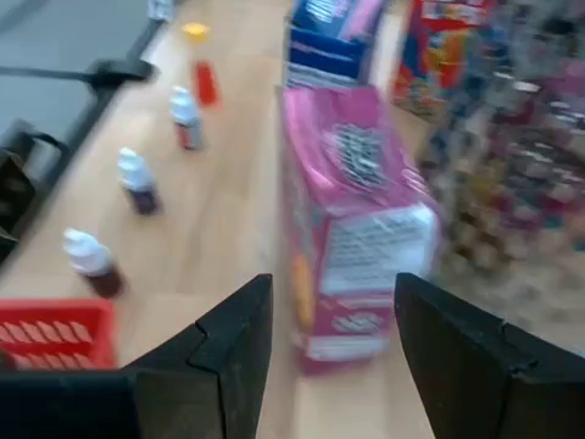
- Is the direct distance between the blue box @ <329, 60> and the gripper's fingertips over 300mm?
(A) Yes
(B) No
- B
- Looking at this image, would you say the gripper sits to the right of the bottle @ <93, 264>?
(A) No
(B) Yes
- B
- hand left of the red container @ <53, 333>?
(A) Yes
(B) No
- B
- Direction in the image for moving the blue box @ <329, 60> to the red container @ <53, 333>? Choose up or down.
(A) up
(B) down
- B
